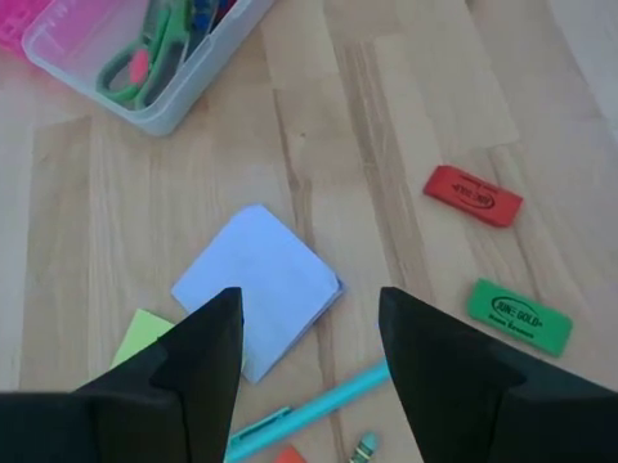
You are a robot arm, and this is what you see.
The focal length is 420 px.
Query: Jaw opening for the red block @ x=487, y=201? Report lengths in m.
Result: 0.021 meters
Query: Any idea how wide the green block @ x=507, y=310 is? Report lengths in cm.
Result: 2.0 centimeters
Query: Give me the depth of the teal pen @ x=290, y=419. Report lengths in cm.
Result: 21.4 centimeters
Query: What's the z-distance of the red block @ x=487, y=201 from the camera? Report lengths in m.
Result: 0.229 meters
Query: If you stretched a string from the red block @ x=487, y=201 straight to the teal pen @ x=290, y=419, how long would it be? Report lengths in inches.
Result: 6.2 inches
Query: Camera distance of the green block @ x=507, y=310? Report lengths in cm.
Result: 21.0 centimeters
